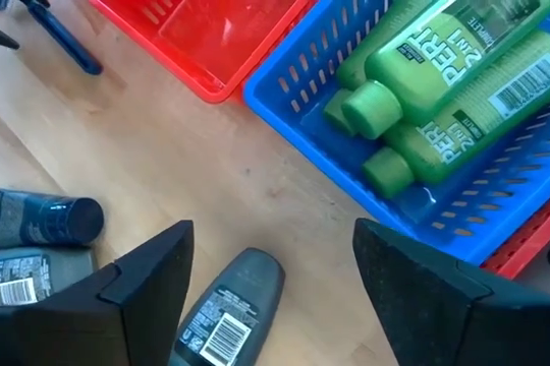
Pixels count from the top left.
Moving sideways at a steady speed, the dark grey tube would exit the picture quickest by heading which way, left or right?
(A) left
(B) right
(A) left
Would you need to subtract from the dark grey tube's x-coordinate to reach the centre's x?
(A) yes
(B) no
(B) no
